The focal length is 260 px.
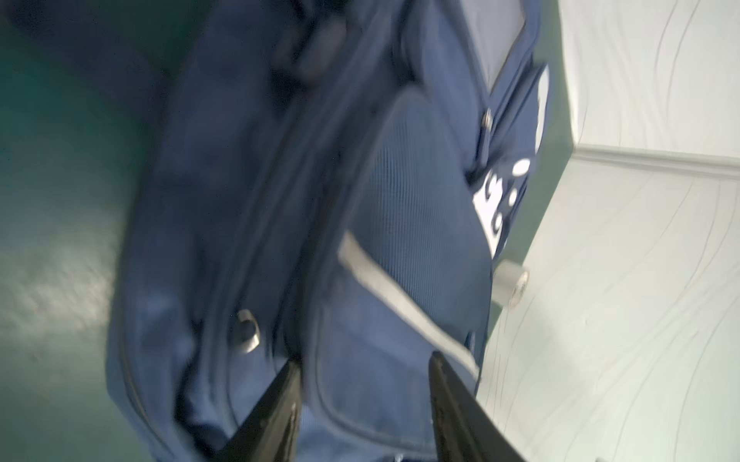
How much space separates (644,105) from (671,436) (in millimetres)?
578

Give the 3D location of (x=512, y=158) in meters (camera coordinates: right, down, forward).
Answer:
(0.146, -0.061, 0.258)

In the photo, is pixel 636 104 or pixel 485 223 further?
pixel 636 104

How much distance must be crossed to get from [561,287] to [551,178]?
25.6 cm

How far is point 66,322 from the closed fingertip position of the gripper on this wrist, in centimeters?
16.6

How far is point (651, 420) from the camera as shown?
494mm

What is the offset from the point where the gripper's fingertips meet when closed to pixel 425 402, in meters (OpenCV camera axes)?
(0.038, 0.055, 0.069)

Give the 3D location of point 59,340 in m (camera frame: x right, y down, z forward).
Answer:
(-0.165, 0.059, 0.139)

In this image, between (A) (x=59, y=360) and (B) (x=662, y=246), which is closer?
(A) (x=59, y=360)

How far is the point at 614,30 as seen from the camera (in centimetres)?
40.9

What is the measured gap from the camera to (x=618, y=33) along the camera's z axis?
1.351ft

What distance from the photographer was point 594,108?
558 millimetres

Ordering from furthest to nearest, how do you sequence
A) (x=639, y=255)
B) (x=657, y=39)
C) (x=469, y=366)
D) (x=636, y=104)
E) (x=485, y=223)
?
(x=639, y=255) → (x=636, y=104) → (x=657, y=39) → (x=485, y=223) → (x=469, y=366)

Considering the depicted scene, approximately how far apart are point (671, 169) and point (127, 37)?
90.8 centimetres

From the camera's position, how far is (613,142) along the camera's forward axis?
0.61 meters

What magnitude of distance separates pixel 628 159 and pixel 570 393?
0.53m

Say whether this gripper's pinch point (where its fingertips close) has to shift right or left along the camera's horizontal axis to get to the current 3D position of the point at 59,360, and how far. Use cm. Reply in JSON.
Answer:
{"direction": "left", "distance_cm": 16.8}

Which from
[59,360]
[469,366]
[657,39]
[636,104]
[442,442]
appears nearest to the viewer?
[442,442]

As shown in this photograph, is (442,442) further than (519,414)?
No

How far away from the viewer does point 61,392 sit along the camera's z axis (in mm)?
147

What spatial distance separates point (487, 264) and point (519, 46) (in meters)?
0.18

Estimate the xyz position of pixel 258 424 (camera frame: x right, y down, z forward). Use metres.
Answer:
(-0.026, 0.046, 0.063)

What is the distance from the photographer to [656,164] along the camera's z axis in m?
0.58

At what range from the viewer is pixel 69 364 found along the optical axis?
0.14 meters

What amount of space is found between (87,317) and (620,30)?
699mm

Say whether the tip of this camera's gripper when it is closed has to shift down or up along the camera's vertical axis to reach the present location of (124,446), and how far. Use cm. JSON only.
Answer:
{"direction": "down", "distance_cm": 9.2}

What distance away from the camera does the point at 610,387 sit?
54.0cm
